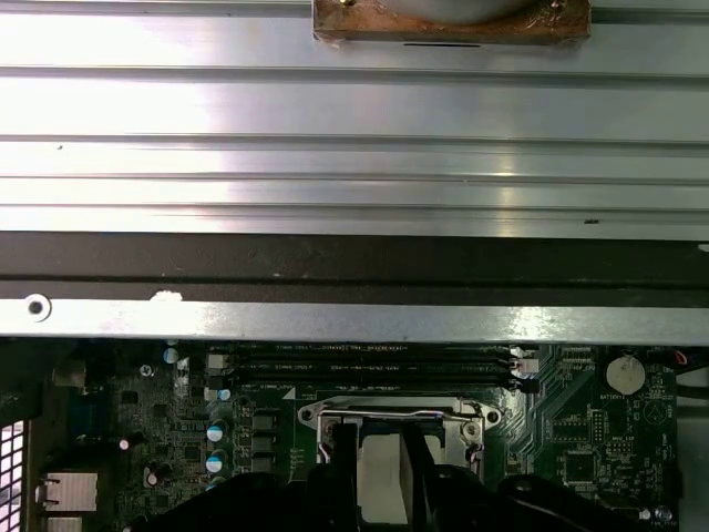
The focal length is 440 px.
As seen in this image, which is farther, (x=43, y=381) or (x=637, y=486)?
(x=637, y=486)

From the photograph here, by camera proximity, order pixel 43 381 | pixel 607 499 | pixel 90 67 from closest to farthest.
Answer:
pixel 43 381, pixel 607 499, pixel 90 67

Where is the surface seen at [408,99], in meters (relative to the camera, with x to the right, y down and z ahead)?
(0.032, -0.099, 0.255)

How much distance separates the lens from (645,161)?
0.257m

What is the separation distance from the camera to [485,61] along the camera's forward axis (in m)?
0.254

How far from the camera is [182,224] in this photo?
25.5 centimetres

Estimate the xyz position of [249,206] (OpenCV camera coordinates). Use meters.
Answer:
(-0.060, -0.037, 0.256)

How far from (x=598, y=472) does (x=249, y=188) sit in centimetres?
24.2

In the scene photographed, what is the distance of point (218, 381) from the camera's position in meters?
0.205

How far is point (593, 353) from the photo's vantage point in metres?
0.225

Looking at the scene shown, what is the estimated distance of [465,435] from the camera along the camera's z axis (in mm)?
216

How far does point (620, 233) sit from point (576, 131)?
66mm

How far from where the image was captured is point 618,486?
222mm

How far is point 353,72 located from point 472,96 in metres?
0.070

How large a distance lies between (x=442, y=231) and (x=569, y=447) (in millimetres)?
133

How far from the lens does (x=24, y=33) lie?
25.1cm

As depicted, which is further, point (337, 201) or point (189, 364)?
point (337, 201)

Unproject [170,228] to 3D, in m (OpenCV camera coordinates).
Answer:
(-0.106, -0.024, 0.255)

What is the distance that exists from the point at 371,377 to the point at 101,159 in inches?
7.74

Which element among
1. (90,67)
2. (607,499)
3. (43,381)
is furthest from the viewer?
(90,67)

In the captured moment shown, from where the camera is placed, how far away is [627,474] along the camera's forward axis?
22.2 centimetres

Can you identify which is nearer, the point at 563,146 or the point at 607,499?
the point at 607,499

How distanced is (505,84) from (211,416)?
0.805 feet
